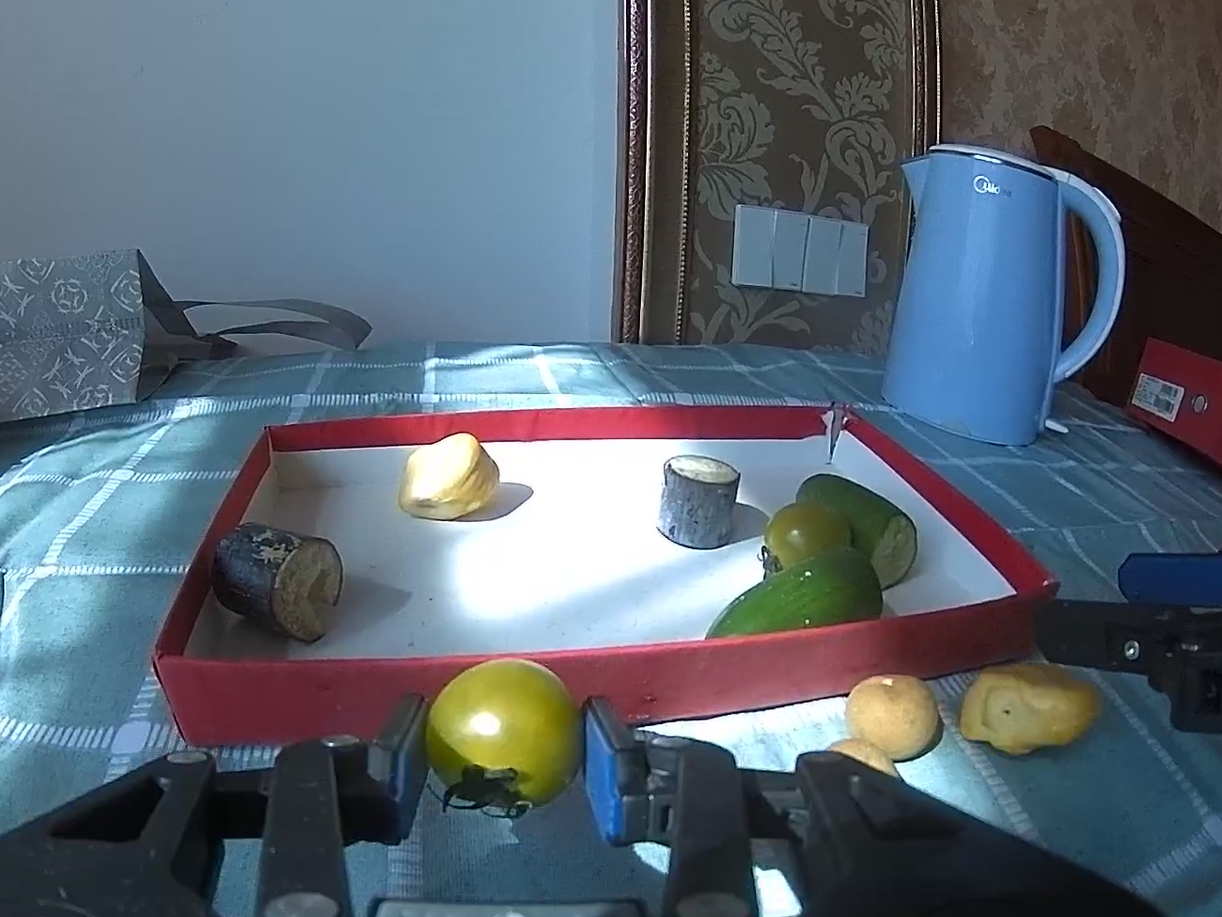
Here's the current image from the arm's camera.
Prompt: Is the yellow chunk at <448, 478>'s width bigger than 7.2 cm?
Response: No.

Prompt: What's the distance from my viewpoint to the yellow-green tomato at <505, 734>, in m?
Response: 0.127

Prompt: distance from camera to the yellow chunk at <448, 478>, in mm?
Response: 299

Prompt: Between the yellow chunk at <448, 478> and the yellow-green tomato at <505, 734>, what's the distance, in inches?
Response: 7.3

